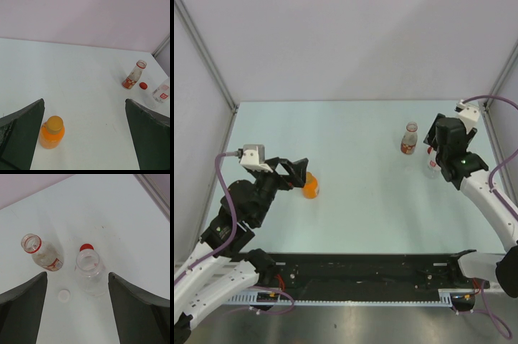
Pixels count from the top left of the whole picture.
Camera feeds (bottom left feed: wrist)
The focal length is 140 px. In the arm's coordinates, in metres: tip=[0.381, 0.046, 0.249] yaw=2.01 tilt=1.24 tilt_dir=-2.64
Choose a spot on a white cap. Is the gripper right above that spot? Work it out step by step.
White cap: at (64, 295)
Where the gripper would land: (95, 295)
Error right in the picture ≈ -0.084 m
Error up in the picture ≈ 0.001 m
Picture right, in the arm's axes = (cos(yaw), sin(yaw)) = (cos(2.01), sin(2.01)) = (-0.425, 0.905)
Picture up, in the arm's axes = (-sin(yaw), cos(yaw)) = (-0.905, -0.425)
Move = error right · picture right + error up · picture up = -0.084 · (-0.425, 0.905) + 0.001 · (-0.905, -0.425) = (0.035, -0.076) m
New position = tip + move = (0.381, 0.046) + (0.035, -0.076) = (0.416, -0.030) m
Length of the move = √(0.035² + (-0.076)²) = 0.084 m
Lined up (within 0.02 m)? 0.084 ≥ 0.02, so no
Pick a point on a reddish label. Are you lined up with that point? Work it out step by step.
Reddish label: at (56, 265)
Where the gripper would land: (95, 295)
Error right in the picture ≈ -0.094 m
Error up in the picture ≈ 0.075 m
Picture right, in the arm's axes = (cos(yaw), sin(yaw)) = (cos(2.01), sin(2.01)) = (-0.425, 0.905)
Picture up, in the arm's axes = (-sin(yaw), cos(yaw)) = (-0.905, -0.425)
Move = error right · picture right + error up · picture up = -0.094 · (-0.425, 0.905) + 0.075 · (-0.905, -0.425) = (-0.028, -0.117) m
New position = tip + move = (0.381, 0.046) + (-0.028, -0.117) = (0.353, -0.071) m
Length of the move = √((-0.028)² + (-0.117)²) = 0.120 m
Lined up (within 0.02 m)? 0.120 ≥ 0.02, so no
